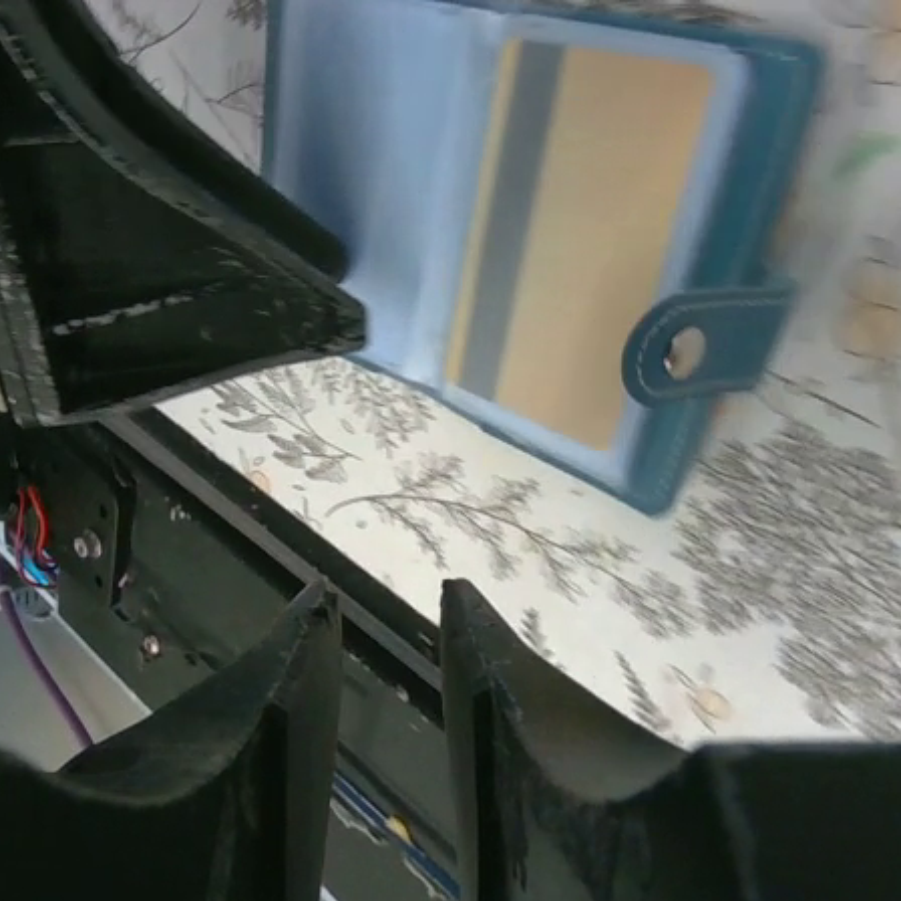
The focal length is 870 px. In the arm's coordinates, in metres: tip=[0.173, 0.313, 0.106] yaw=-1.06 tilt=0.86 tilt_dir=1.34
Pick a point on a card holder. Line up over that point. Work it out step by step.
Card holder: at (544, 159)
Spot straight below the gripper: (632, 474)
Error right in the image ≈ -0.027 m
Error up in the image ≈ 0.072 m
Image right, in the arm's axes = (cos(yaw), sin(yaw)) = (cos(-1.06), sin(-1.06)) = (0.489, -0.872)
Image up, in the arm's axes = (-sin(yaw), cos(yaw)) = (0.872, 0.489)
Move = error right * image right + error up * image up = -0.027 * (0.489, -0.872) + 0.072 * (0.872, 0.489) = (0.050, 0.059) m
Goal = tip + move = (0.173, 0.313) + (0.050, 0.059) = (0.223, 0.372) m
Distance to move = sqrt(0.050^2 + 0.059^2) = 0.077 m
Lined up already (within 0.02 m)? 0.077 >= 0.02, so no
